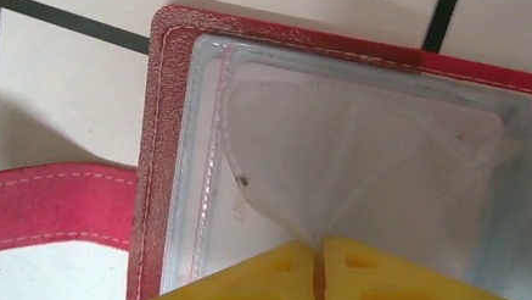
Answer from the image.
fingertip move to the pale whitish-pink credit card at pixel (x=208, y=198): 0.025 metres left, 0.000 metres up, 0.019 metres forward
